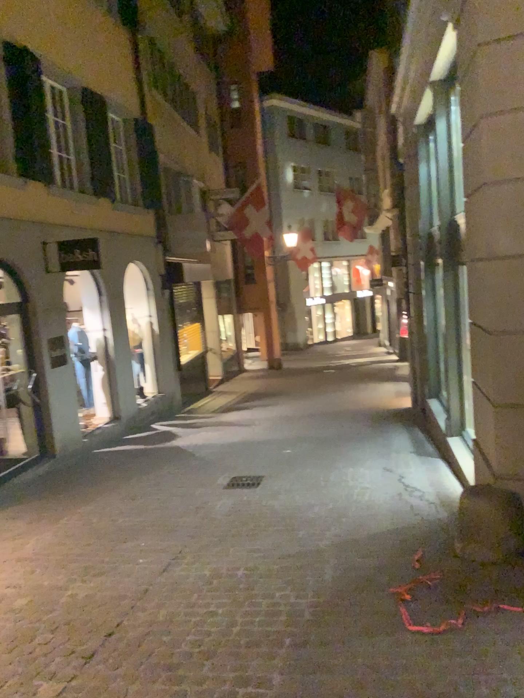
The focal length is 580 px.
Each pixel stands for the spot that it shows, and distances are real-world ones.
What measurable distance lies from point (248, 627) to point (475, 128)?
3.25 metres

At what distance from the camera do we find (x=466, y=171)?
3.75m

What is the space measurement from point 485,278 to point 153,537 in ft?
10.4

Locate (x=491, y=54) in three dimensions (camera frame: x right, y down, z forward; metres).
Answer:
(1.37, -1.71, 3.45)

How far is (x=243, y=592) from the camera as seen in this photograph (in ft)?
11.7

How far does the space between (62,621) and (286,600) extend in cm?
131

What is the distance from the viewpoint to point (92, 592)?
148 inches

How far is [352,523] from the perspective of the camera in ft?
15.0

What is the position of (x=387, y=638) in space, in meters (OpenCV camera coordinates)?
(0.63, 1.47, 2.87)

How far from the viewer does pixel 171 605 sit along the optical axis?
348 cm

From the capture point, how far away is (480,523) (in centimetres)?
364

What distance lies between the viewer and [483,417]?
3742 millimetres

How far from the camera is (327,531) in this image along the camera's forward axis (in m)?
4.45

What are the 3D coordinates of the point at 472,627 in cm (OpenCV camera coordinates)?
(105, 142, 287)

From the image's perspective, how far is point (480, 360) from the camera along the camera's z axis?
3.71 metres
